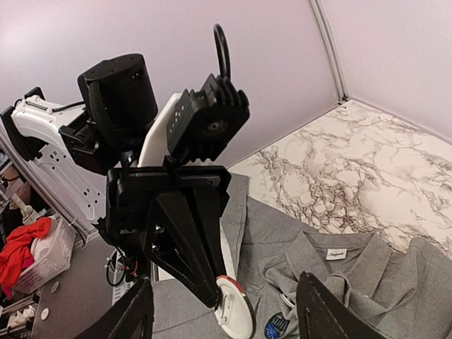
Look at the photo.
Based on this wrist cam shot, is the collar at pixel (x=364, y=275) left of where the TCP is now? no
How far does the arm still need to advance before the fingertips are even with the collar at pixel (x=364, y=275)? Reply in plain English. Along the gripper's pointing direction, the collar at pixel (x=364, y=275) lies ahead of the fingertips by 122 millimeters.
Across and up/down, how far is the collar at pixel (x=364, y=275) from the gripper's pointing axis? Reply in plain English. Aligning the claw with the collar at pixel (x=364, y=275) in gripper coordinates takes 202 millimeters right and 171 millimeters down.
